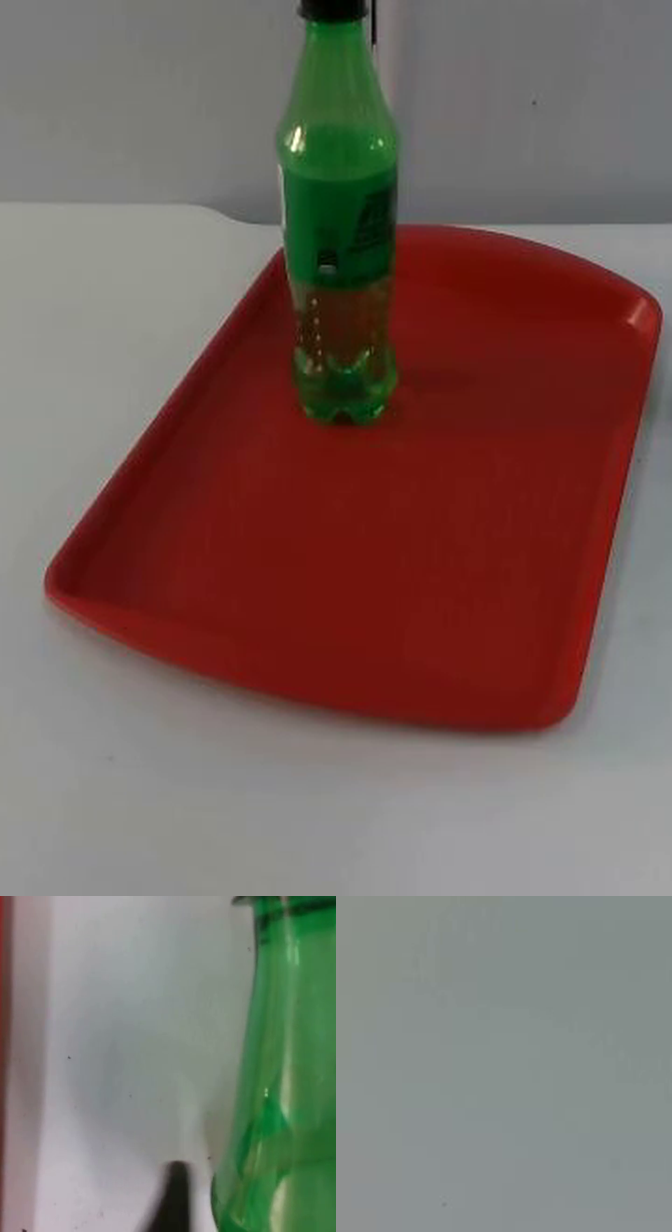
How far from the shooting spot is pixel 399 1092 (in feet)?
1.608

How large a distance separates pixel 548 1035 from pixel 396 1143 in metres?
0.103

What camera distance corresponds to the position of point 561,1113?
481 mm

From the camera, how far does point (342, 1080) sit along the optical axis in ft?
1.627

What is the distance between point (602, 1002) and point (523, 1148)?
0.347ft

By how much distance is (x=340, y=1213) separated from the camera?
17.57 inches

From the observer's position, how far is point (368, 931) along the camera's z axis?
56.8 centimetres

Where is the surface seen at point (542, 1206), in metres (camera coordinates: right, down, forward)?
(0.018, 0.066, 0.447)

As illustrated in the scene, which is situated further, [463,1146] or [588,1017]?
[588,1017]

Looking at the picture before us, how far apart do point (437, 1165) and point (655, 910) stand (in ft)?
0.714

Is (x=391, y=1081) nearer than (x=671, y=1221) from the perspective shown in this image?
No

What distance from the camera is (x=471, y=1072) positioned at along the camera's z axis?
49.8 cm

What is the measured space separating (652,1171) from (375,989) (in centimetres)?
18.7

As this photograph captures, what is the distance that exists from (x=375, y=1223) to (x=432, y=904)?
0.220 meters

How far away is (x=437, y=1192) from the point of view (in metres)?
0.453

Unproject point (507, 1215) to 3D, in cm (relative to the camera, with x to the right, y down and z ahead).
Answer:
(0.2, 7.0, 44.4)

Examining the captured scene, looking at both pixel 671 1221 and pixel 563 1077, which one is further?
pixel 563 1077

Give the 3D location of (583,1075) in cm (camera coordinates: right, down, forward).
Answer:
(4.1, 0.6, 49.6)

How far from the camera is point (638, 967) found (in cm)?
54.5

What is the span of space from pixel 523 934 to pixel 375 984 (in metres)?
0.092

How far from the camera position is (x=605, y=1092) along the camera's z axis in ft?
1.601
